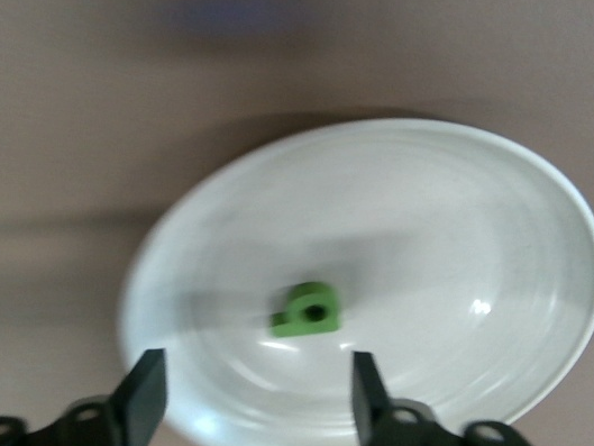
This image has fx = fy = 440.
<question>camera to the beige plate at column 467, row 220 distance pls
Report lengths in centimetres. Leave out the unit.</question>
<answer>17.8</answer>
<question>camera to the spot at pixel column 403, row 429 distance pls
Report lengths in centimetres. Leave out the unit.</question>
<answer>10.8</answer>
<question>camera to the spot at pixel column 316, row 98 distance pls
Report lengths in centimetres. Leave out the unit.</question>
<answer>15.2</answer>
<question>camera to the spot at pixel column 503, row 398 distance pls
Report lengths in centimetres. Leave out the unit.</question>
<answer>21.8</answer>
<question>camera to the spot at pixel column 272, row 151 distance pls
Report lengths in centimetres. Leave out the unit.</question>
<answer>13.8</answer>
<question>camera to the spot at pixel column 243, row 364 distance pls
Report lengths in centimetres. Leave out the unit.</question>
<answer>21.5</answer>
